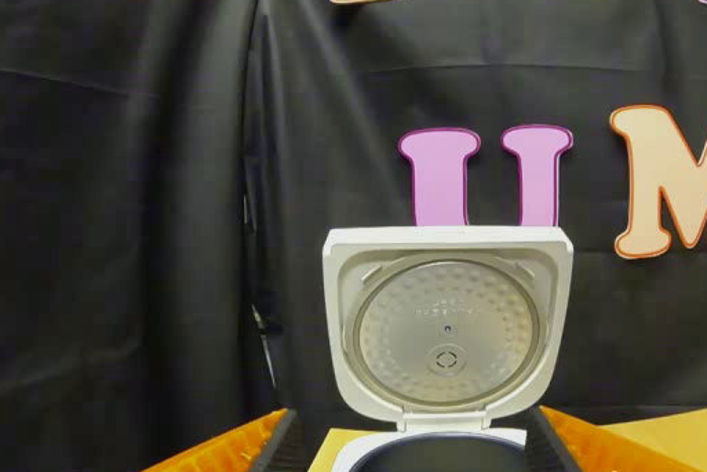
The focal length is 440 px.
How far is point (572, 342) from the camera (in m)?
0.76
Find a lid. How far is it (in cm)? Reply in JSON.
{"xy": [447, 294], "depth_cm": 39.9}
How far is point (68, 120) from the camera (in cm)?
38.7
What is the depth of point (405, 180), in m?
0.82
